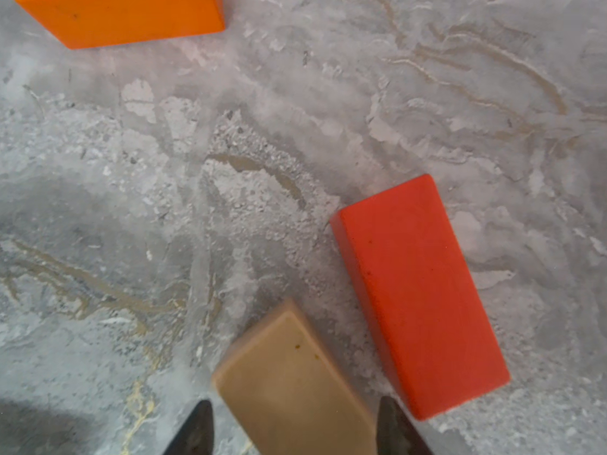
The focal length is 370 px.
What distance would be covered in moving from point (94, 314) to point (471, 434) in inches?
5.60

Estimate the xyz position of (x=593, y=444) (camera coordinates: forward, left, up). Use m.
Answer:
(0.136, -0.105, -0.073)

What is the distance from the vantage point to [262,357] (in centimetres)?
10.7

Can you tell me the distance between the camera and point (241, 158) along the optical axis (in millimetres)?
136

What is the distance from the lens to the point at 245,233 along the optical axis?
0.135 meters

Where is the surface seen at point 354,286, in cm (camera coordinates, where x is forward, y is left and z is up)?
(13.2, -1.8, -2.0)

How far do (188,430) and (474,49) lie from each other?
152mm

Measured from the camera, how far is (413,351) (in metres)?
0.110

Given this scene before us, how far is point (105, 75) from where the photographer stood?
13.7 centimetres

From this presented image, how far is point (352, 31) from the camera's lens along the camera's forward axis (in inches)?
5.47

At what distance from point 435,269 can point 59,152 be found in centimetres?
13.9

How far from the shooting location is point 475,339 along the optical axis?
0.356ft

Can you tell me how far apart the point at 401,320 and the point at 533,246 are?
0.067m

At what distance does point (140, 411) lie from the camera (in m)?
0.131

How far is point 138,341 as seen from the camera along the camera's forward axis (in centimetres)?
13.2

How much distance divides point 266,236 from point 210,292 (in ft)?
0.091

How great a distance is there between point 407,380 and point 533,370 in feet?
0.198

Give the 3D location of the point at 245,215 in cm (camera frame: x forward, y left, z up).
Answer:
(13.6, 2.2, 0.5)
